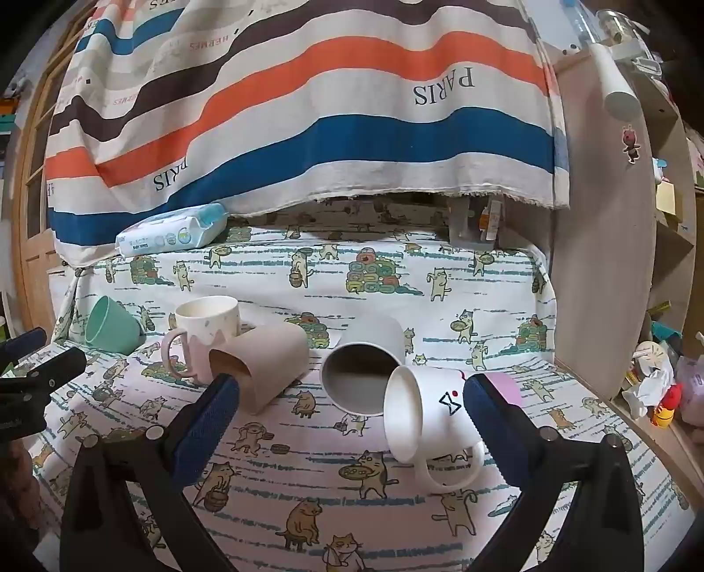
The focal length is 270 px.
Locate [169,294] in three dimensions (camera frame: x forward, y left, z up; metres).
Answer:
(0.372, 0.300, 0.005)

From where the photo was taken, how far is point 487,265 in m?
0.367

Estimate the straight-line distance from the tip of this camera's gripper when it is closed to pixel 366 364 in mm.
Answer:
181

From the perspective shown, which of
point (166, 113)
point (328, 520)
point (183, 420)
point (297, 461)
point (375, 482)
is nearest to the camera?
point (183, 420)

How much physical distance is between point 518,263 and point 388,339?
0.269 metres

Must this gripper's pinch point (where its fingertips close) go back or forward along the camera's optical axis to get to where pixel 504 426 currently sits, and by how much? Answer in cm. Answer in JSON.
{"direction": "back", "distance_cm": 6.2}

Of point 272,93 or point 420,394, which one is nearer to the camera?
point 420,394

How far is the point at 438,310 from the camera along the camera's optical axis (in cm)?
38.4

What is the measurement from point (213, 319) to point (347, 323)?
18.9cm

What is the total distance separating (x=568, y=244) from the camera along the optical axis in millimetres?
311

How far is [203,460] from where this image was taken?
0.214ft

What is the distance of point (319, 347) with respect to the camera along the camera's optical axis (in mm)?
393

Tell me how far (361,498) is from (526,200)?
0.370 m

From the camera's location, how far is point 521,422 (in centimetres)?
6.5

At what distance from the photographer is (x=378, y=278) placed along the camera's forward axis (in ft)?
1.208

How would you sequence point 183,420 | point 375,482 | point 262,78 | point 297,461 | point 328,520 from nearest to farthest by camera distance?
point 183,420 → point 328,520 → point 375,482 → point 297,461 → point 262,78

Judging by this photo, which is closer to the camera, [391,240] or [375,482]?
[375,482]

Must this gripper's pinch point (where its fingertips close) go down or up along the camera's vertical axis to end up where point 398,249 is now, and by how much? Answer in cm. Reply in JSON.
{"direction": "up", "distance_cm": 10.2}

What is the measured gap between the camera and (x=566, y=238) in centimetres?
31.2

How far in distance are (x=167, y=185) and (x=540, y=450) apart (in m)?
0.625

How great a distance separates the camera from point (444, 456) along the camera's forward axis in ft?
0.629

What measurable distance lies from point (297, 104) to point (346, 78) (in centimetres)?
8.5

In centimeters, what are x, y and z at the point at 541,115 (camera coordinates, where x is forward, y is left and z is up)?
(24.9, -27.2, 26.1)

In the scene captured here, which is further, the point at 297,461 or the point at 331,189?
the point at 331,189

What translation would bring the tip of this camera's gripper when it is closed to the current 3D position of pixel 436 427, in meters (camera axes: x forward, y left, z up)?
(0.029, -0.055, -0.050)

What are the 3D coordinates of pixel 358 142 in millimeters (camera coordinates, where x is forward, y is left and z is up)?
(298, -8, 193)

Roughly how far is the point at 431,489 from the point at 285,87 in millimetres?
495
